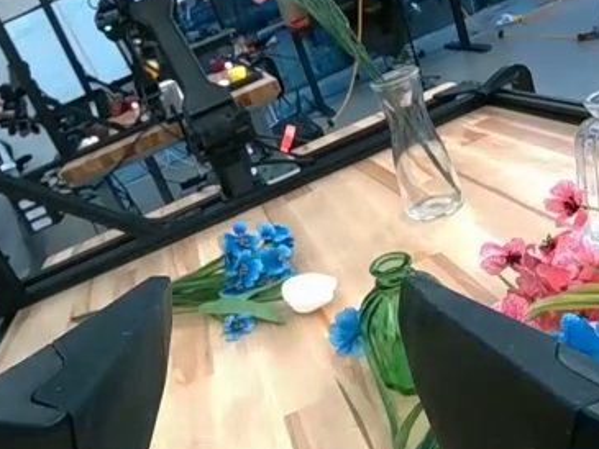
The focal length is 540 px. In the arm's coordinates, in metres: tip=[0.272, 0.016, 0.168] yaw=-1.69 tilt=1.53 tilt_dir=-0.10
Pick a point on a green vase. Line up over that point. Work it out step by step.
Green vase: pixel (391, 267)
Spot straight below the gripper: below the picture
Error right in the picture ≈ 0.036 m
Error up in the picture ≈ 0.197 m
Picture right, in the arm's axes = (cos(yaw), sin(yaw)) = (cos(-1.69), sin(-1.69)) = (-0.119, -0.993)
Picture up, in the arm's axes = (-sin(yaw), cos(yaw)) = (0.993, -0.119)
Move = error right × picture right + error up × picture up = 0.036 × (-0.119, -0.993) + 0.197 × (0.993, -0.119) = (0.191, -0.059) m
Target = tip + move = (0.272, 0.016) + (0.191, -0.059) = (0.463, -0.043) m
Length of the move = √(0.191² + (-0.059)²) = 0.200 m
Lined up before moving (within 0.02 m)? 0.200 ≥ 0.02, so no
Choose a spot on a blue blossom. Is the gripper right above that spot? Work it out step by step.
Blue blossom: pixel (343, 333)
Spot straight below the gripper: below the picture
Error right in the picture ≈ -0.005 m
Error up in the picture ≈ 0.203 m
Picture right, in the arm's axes = (cos(yaw), sin(yaw)) = (cos(-1.69), sin(-1.69)) = (-0.119, -0.993)
Picture up, in the arm's axes = (-sin(yaw), cos(yaw)) = (0.993, -0.119)
Move = error right × picture right + error up × picture up = -0.005 × (-0.119, -0.993) + 0.203 × (0.993, -0.119) = (0.202, -0.019) m
Target = tip + move = (0.272, 0.016) + (0.202, -0.019) = (0.474, -0.003) m
Length of the move = √(0.202² + (-0.019)²) = 0.203 m
Lined up (within 0.02 m)? 0.203 ≥ 0.02, so no
